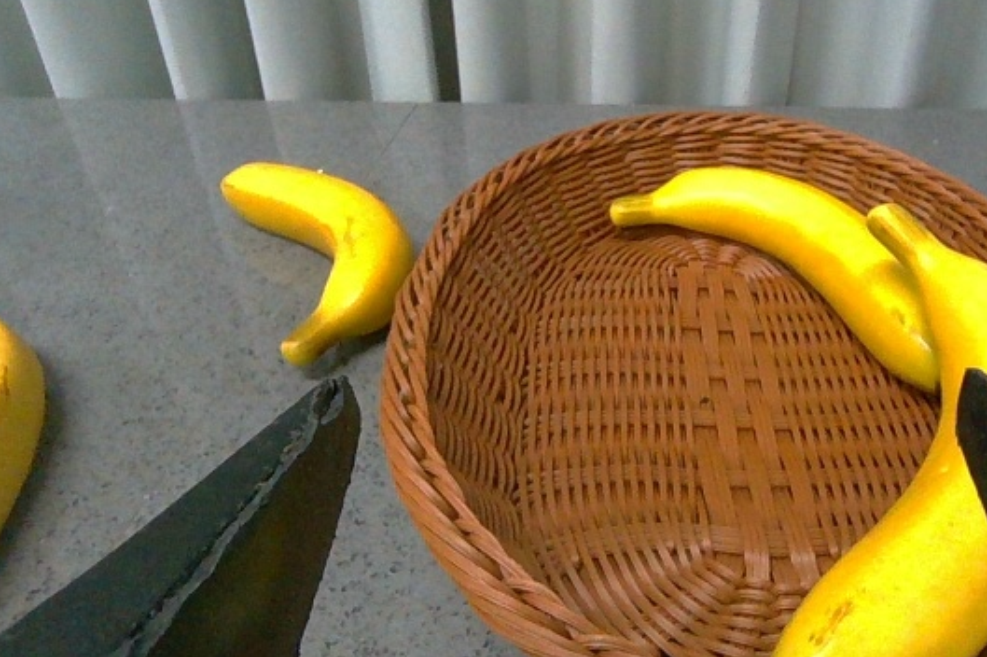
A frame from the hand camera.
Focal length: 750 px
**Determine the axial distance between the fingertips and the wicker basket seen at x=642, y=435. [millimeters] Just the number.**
135

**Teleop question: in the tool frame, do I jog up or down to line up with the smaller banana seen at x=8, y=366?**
down

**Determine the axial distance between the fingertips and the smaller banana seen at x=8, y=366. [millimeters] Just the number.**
146

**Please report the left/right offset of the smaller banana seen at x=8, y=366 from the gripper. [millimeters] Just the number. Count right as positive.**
-232

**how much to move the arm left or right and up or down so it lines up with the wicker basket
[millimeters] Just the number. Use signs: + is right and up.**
[18, -147]

